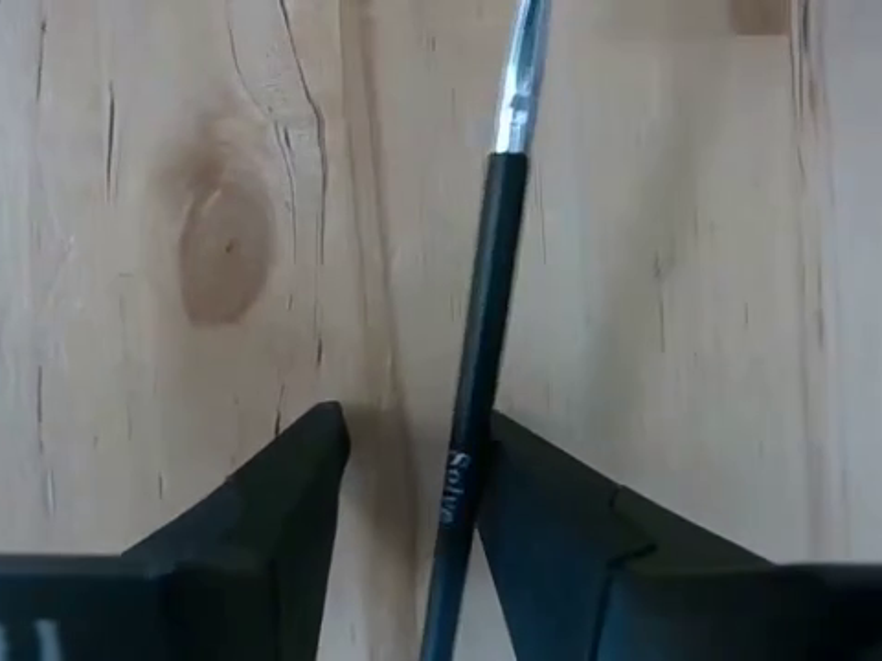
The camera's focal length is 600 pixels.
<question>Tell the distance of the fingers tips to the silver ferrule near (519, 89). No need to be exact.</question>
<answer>0.06 m.</answer>
